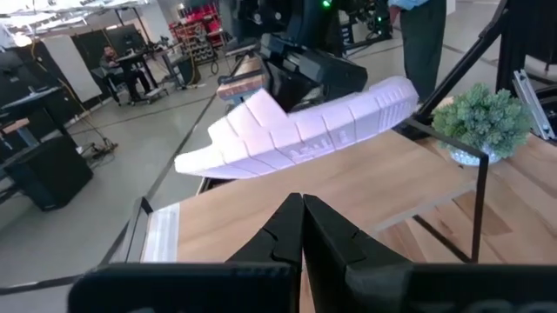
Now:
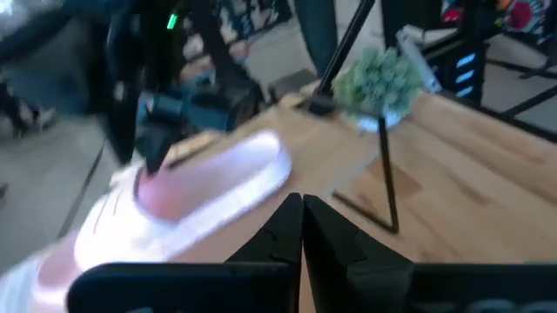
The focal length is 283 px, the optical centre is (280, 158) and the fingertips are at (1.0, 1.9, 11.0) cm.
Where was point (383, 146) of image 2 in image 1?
[480, 180]
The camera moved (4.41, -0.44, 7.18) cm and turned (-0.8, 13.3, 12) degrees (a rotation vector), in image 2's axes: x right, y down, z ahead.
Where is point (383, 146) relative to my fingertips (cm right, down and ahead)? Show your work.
Match in image 1: (480, 180)
Lens distortion: small, but the point shifts too little to triangulate reliably
Depth by eye ≈ 28.0 cm
Right of the camera = (x - centre x) * depth / focal length = (383 - 280) * 28.0 / 283 = 10.2 cm
Down from the camera = (y - centre y) * depth / focal length = (146 - 158) * 28.0 / 283 = -1.2 cm
Offset = (right, down, depth) - fingertips = (10.2, -1.2, 28.0) - (1.0, 1.9, 11.0) = (9.2, -3.1, 17.0) cm
Between the fingers? no
